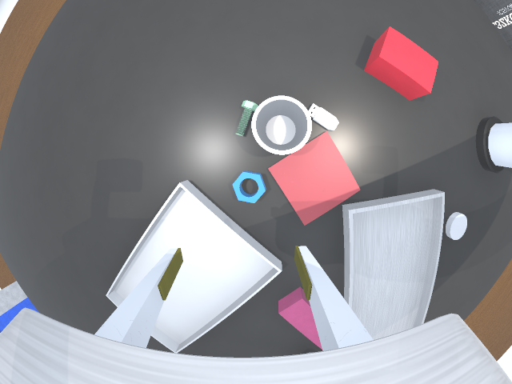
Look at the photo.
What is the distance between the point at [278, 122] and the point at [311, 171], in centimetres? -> 6.7
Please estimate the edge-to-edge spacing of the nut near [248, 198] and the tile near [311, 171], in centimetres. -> 1.0
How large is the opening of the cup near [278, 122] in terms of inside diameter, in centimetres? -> 4.8
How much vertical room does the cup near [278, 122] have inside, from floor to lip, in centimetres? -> 4.6
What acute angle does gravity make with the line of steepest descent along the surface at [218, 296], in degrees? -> 90
